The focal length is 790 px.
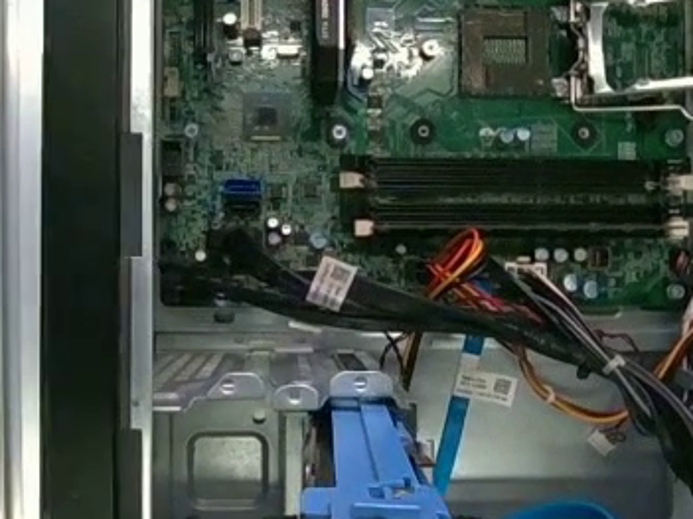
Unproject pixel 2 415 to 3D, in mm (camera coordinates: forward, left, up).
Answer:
(366, 163, -74)

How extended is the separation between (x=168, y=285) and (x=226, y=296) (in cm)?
4.4

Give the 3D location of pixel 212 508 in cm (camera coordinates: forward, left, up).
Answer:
(36.5, 6.3, -11.6)

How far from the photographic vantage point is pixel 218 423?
0.366 metres

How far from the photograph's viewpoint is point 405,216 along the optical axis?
1.144 feet

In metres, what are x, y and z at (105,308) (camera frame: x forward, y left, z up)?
(0.195, 0.060, -0.012)

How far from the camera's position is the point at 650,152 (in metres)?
0.370

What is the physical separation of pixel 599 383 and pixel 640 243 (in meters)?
0.070

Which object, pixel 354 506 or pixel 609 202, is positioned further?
pixel 609 202

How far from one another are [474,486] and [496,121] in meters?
0.173

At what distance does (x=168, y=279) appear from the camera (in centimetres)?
34.2

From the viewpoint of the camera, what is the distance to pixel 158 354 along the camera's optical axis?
13.74 inches

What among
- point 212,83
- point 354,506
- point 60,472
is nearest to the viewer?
point 354,506

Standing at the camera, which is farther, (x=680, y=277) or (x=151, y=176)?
(x=680, y=277)

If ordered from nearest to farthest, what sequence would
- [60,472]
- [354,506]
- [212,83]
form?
1. [354,506]
2. [60,472]
3. [212,83]

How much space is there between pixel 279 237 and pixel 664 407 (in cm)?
17.1

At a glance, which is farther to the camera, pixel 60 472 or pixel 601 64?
pixel 601 64

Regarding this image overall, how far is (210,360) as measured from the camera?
0.312 metres

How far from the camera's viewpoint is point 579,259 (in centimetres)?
35.7

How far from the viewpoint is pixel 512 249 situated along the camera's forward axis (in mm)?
359

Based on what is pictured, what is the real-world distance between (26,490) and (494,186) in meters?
0.261

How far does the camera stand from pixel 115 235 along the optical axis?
0.196 metres

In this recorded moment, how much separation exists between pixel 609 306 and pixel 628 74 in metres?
0.109
